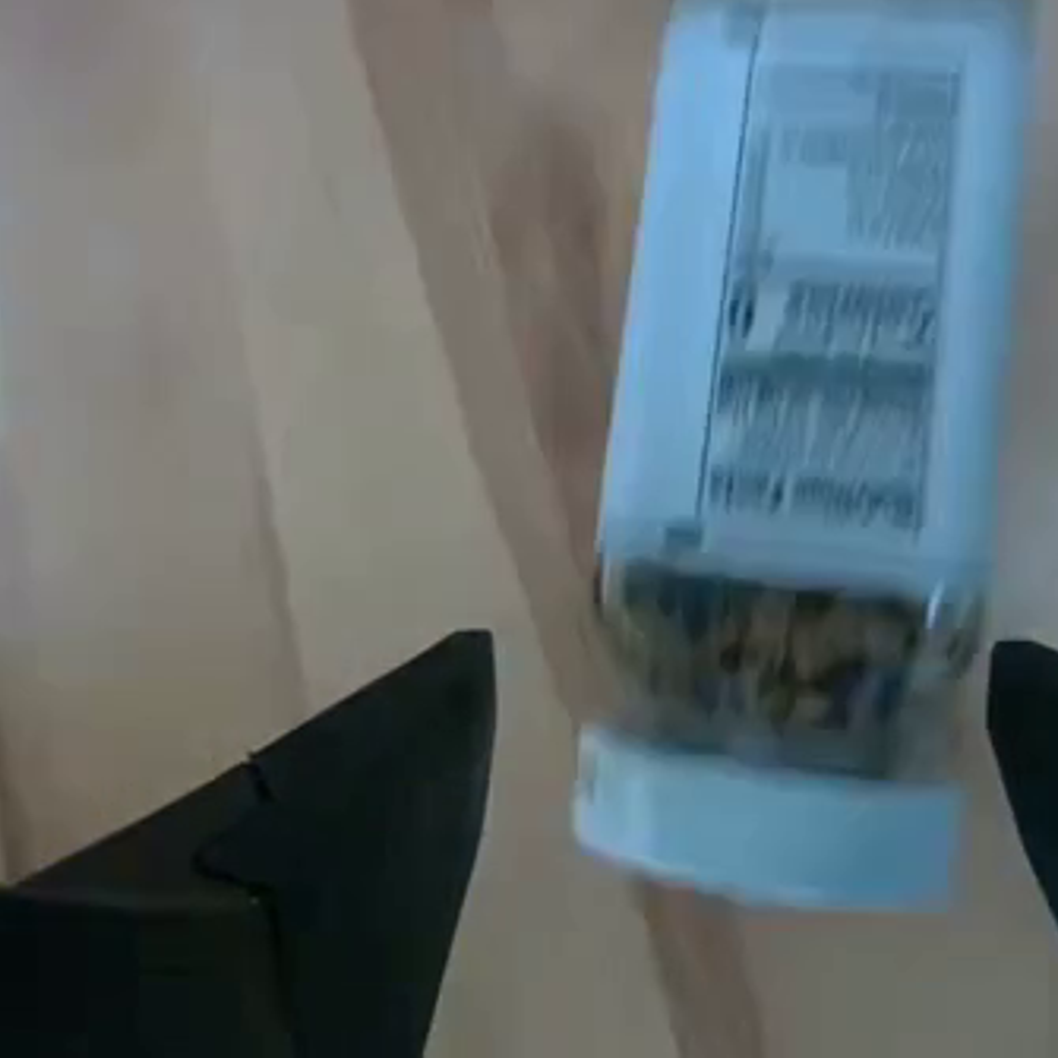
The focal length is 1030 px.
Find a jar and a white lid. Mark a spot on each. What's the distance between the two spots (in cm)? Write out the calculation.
Jar: pixel (822, 273), depth ≈ 10.8 cm
White lid: pixel (794, 838), depth ≈ 10.1 cm
Difference across the image ≈ 5.8 cm
Depth difference = 10.8 − 10.1 = 0.7 cm
Total distance = √(difference across the image² + depth difference²) = √(5.8² + 0.7²) = 5.8 cm
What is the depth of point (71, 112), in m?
0.18
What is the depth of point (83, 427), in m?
0.17
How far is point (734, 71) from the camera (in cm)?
11.3
